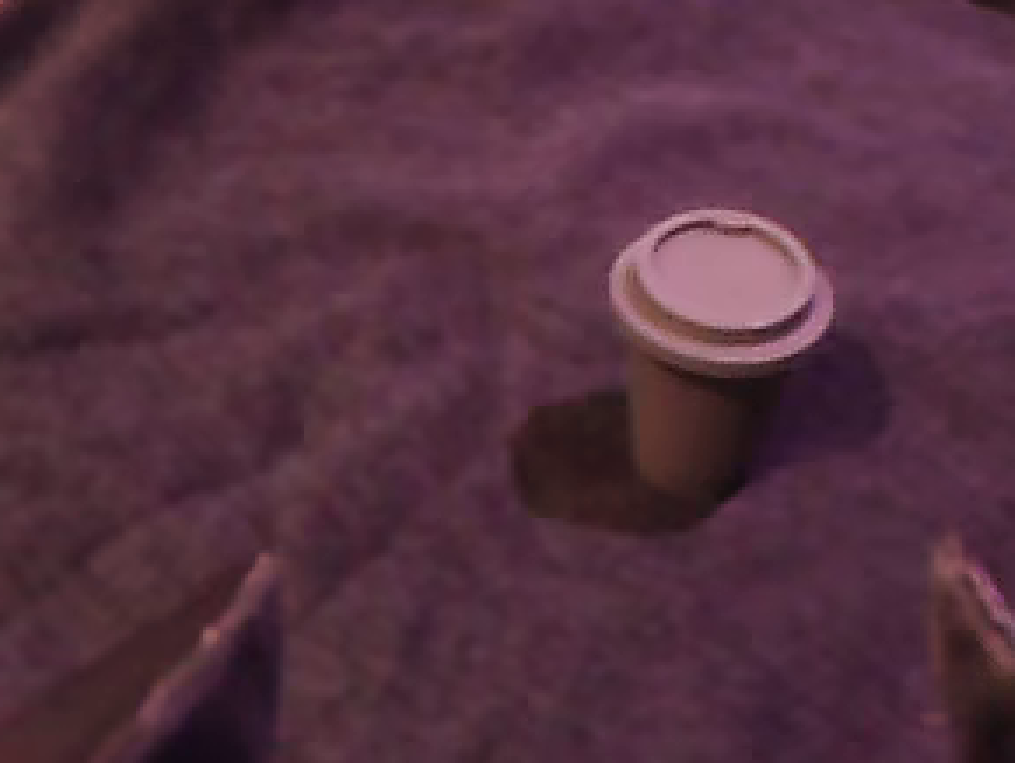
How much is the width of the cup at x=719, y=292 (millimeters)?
about 31 mm
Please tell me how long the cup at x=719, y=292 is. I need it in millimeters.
about 45 mm
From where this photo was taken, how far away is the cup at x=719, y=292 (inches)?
about 9.9 in
